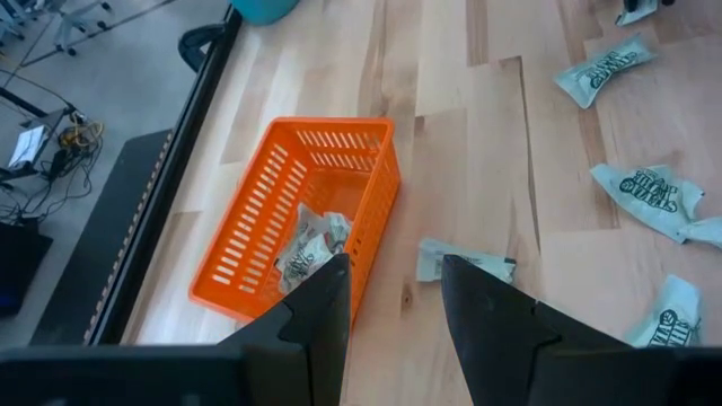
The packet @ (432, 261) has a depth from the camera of 0.24 m.
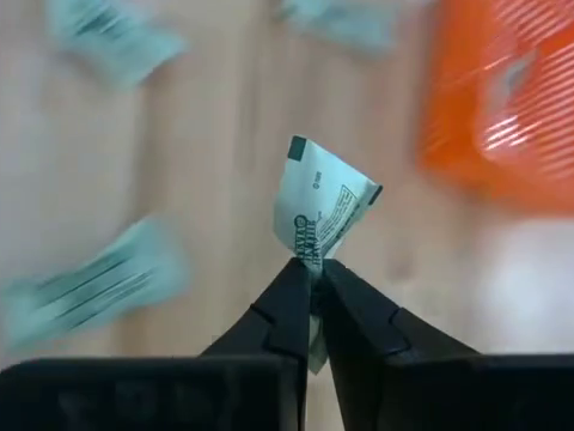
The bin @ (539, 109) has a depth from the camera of 0.25 m.
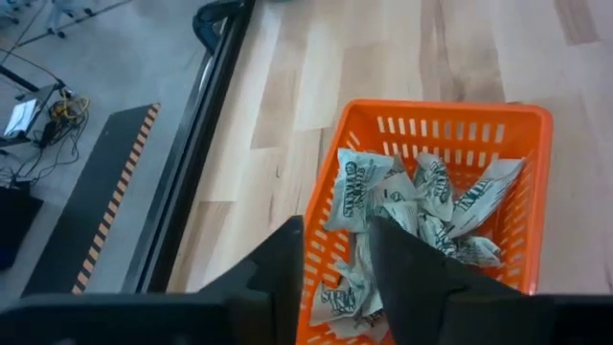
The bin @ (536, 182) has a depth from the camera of 0.14 m.
